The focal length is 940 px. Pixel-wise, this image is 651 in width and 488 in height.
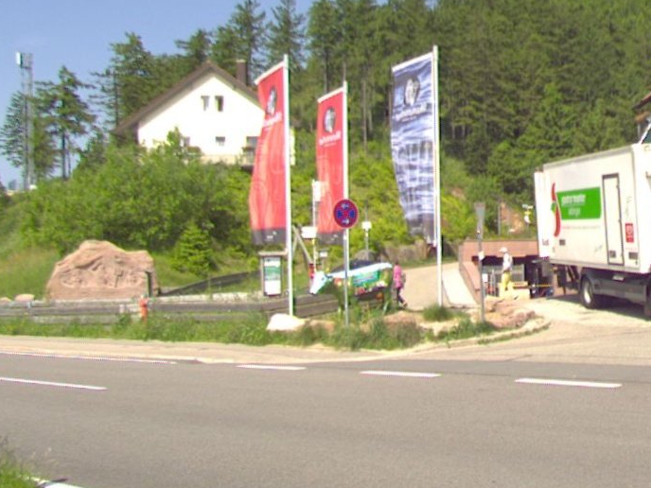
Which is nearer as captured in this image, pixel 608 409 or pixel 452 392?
pixel 608 409

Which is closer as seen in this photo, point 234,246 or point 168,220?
point 168,220

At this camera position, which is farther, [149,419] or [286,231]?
[286,231]

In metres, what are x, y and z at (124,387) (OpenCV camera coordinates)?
(-2.77, 2.00, 14.46)

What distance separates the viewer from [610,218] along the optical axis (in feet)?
65.8

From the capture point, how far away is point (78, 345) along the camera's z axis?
25619mm

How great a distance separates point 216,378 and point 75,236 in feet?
106

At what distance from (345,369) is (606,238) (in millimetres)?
7138

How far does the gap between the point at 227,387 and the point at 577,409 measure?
18.5ft

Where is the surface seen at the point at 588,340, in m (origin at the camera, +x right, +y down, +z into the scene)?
(5.08, 1.85, 17.88)

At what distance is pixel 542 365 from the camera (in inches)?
579

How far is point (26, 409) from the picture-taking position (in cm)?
1174

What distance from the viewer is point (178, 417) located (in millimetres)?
10524

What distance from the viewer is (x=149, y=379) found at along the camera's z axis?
51.7ft

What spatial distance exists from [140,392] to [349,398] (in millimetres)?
3165

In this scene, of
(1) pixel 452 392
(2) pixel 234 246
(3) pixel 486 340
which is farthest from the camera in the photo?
(2) pixel 234 246

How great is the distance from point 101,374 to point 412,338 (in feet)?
18.0

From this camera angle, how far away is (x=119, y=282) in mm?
38152

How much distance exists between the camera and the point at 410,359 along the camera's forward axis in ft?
57.8

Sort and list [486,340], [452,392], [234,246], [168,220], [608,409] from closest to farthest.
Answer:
1. [608,409]
2. [452,392]
3. [486,340]
4. [168,220]
5. [234,246]

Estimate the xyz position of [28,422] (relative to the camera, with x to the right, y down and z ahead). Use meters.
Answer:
(-3.03, 1.83, 10.86)

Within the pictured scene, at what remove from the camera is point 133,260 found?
126 feet

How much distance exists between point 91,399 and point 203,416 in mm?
2500
